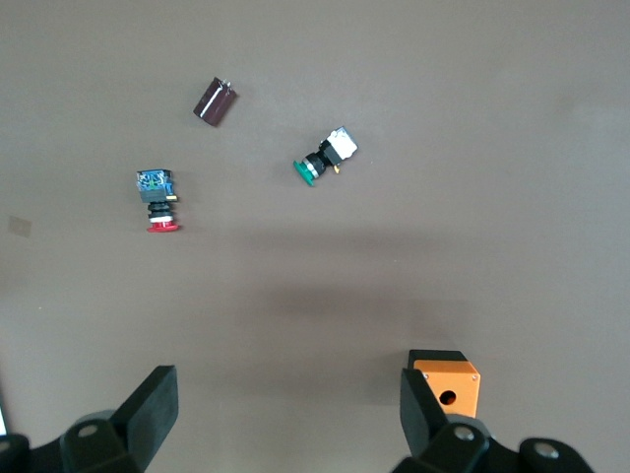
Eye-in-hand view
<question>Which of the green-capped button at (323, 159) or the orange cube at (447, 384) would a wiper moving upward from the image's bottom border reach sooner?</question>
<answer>the orange cube</answer>
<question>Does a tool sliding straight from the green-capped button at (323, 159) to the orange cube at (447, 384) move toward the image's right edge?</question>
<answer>yes</answer>
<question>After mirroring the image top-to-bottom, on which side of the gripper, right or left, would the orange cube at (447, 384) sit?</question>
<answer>right</answer>
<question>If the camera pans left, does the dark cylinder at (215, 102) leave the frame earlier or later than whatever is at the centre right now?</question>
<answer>later</answer>
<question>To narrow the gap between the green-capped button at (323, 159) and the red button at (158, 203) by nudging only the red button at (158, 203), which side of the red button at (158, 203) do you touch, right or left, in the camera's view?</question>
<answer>left</answer>
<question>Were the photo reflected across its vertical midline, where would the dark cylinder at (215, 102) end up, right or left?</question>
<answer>right</answer>
